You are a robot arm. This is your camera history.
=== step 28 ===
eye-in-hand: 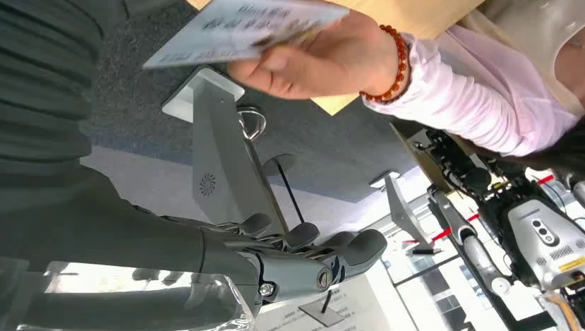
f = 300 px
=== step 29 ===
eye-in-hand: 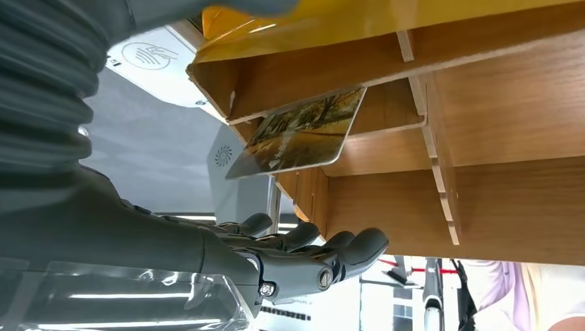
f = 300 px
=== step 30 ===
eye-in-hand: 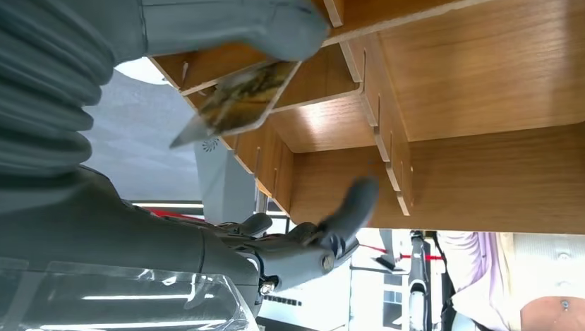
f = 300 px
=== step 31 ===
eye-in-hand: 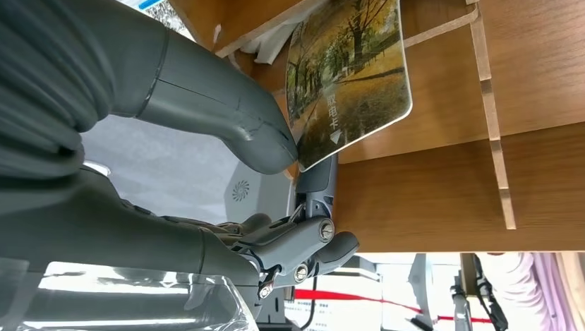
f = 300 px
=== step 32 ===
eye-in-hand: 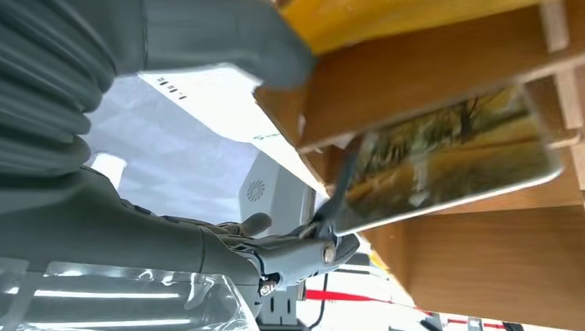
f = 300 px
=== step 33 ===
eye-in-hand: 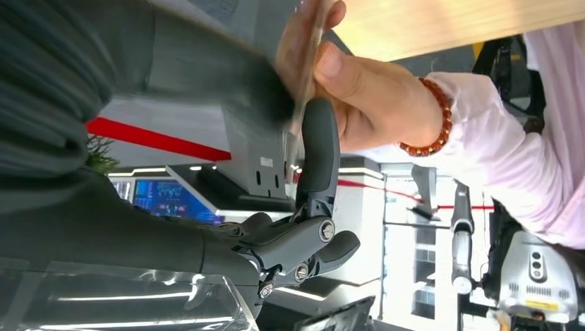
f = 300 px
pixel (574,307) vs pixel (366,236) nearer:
pixel (574,307)
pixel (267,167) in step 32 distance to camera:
1.26m
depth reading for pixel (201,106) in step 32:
0.21m
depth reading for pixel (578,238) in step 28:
1.32m
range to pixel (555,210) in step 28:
1.40m
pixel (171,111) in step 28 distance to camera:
1.45m
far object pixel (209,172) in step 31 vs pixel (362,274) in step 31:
pixel (362,274) in step 31
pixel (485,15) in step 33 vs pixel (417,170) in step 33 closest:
pixel (485,15) in step 33
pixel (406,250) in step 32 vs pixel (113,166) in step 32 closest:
pixel (406,250) in step 32
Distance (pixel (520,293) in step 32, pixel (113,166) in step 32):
3.09m
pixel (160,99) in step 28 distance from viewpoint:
1.40m
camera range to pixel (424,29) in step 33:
0.43m
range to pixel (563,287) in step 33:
1.24m
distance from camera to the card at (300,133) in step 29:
0.12m
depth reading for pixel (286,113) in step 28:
1.89m
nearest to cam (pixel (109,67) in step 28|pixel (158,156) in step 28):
pixel (109,67) in step 28
